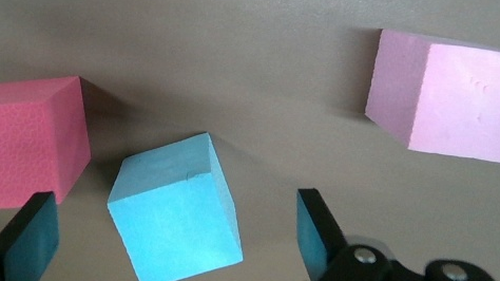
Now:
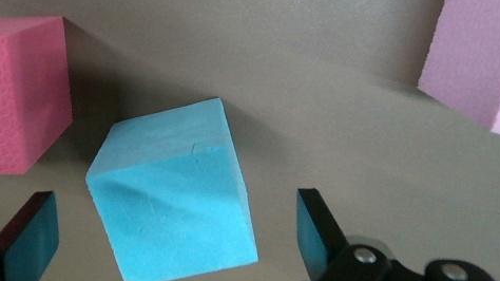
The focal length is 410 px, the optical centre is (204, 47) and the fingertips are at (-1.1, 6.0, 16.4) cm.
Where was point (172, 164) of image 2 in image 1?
[172, 189]
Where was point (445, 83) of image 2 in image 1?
[381, 111]
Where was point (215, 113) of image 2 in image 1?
[204, 146]
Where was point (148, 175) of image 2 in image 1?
[154, 199]
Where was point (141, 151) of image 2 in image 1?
[148, 180]
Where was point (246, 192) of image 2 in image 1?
[232, 206]
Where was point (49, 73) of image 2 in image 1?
[72, 123]
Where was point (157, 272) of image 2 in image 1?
[166, 274]
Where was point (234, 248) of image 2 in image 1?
[224, 252]
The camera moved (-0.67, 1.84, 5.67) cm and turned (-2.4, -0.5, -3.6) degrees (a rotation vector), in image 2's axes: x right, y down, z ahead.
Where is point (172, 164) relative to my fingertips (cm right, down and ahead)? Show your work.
Same point in image 1: (172, 189)
Lens distortion: small
With the camera's turn undone = (172, 189) rotated by (2.4, 0.5, 3.6) degrees = (168, 168)
Shift in x = 168 − 172 = -4 px, too small to triangulate
Depth by eye ≈ 16.4 cm
Right of the camera = (x − centre x) × depth / focal length = (172 − 204) × 16.4 / 410 = -1.3 cm
Down from the camera = (y − centre y) × depth / focal length = (164 − 47) × 16.4 / 410 = 4.7 cm
Offset = (right, down, depth) − fingertips = (-1.3, 4.7, 16.4) − (-1.1, 6.0, 16.4) = (-0.2, -1.3, 0.0) cm
Between the fingers? maybe
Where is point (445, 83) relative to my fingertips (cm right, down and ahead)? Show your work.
Same point in image 1: (381, 111)
Lens distortion: small
With the camera's turn undone = (381, 111) rotated by (2.4, 0.5, 3.6) degrees = (380, 105)
Shift in x = 380 − 445 = -65 px
Pixels from centre = 380 − 204 = 176 px
Depth = (focal length × move right − pixels from centre × move ahead) / shift = (410 × (-0.67) − 176 × 5.67) / (-65) = (-274.7 − 997.92) / (-65) = -1272.62 / (-65) = 19.6 cm
Right of the camera ≈ 11.7 cm
Down from the camera ≈ 1.8 cm
Offset = (right, down, depth) − fingertips = (11.7, 1.8, 19.6) − (-1.1, 6.0, 16.4) = (12.8, -4.2, 3.2) cm
Between the fingers? no
